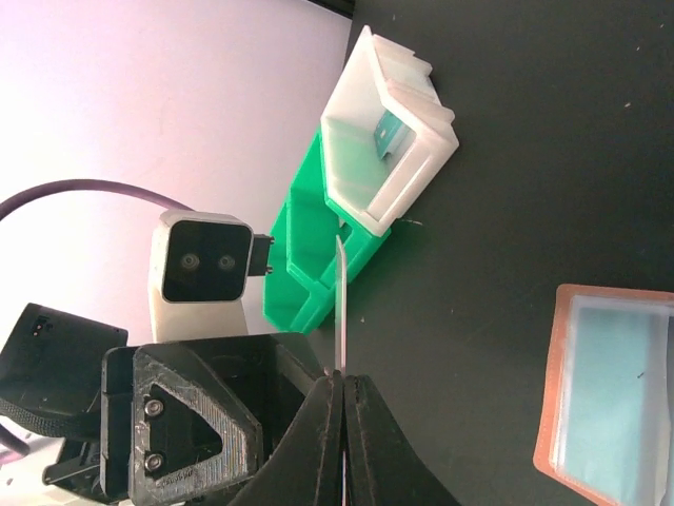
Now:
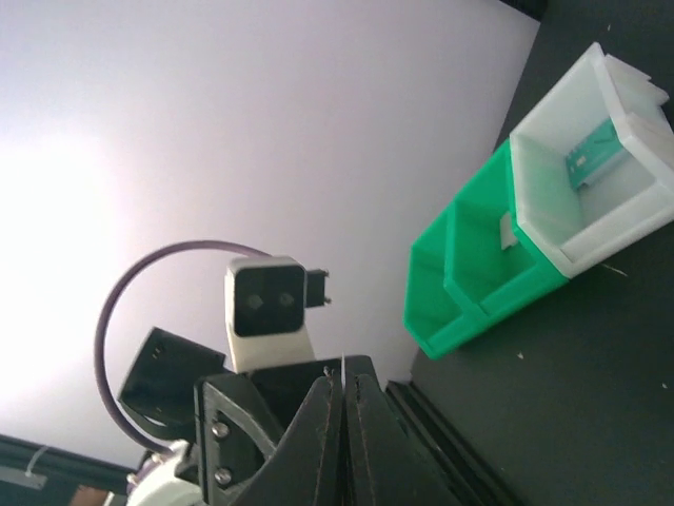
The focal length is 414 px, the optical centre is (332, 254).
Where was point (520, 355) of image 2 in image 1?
[362, 320]
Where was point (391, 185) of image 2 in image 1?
[240, 185]
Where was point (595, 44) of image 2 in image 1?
[365, 27]
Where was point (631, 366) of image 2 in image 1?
[432, 302]
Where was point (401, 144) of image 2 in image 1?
[243, 145]
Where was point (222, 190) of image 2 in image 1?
[54, 215]
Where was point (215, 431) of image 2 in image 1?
moved
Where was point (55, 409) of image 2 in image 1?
out of view
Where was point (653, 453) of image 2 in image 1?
[451, 371]
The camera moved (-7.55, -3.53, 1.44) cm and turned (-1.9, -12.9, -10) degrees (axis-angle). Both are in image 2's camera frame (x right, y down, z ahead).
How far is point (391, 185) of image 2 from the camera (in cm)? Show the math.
Same point in image 1: (240, 185)
Lens distortion: small
Without the rotation = (240, 185) rotated by (1.9, 12.9, 10) degrees = (348, 166)
Shift in x = 348 - 391 = -43 px
Pixels from centre = 348 - 332 = 16 px
Depth = (focal length · move right - pixels from centre · move ahead) / shift = (414 · (-7.55) - 16 · 1.44) / (-43) = (-3125.7 - 23.04) / (-43) = -3148.74 / (-43) = 73.2 cm
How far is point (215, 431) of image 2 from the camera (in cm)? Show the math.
Same point in image 1: it moved, so can't triangulate
Depth ≈ 19.9 cm
